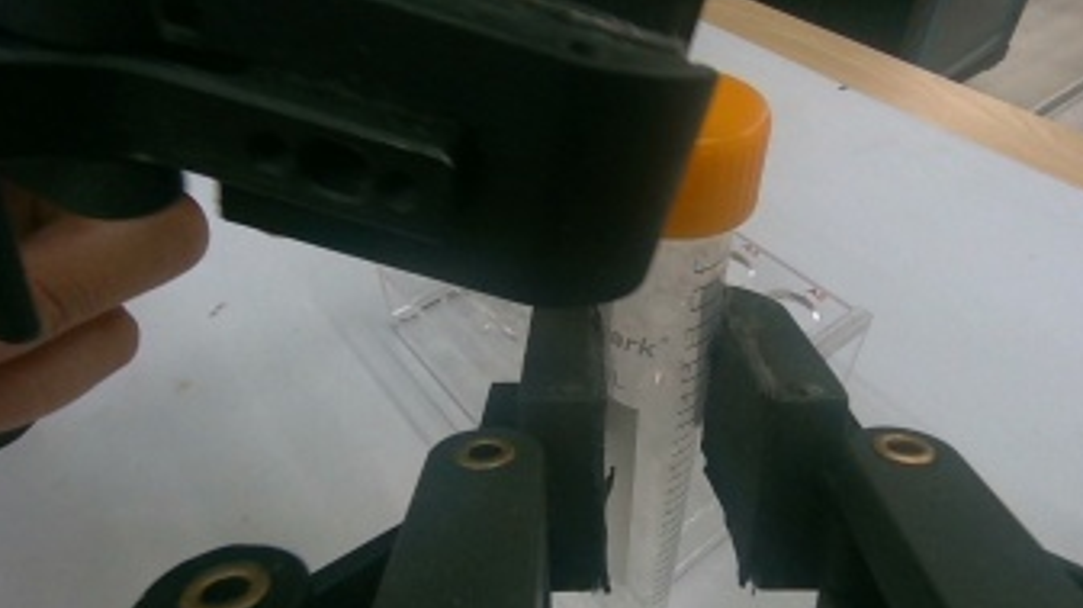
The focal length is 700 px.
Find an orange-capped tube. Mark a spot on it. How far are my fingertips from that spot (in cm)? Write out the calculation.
Where the fingertips would meet: pixel (658, 394), depth ≈ 11.2 cm
Orange-capped tube: pixel (663, 320), depth ≈ 8.1 cm
Ahead = object depth - fingertip depth = 8.1 - 11.2 = -3.1 cm
Right of the fingertips ≈ -0.2 cm
Down from the fingertips ≈ -1.0 cm
Total distance = sqrt(ahead^2 + right^2 + down^2) = sqrt((-3.1)^2 + (-0.2)^2 + (-1.0)^2) = 3.3 cm
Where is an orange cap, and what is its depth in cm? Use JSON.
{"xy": [711, 201], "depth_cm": 6.9}
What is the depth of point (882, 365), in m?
0.272
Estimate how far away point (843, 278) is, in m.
0.306
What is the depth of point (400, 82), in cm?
5.2
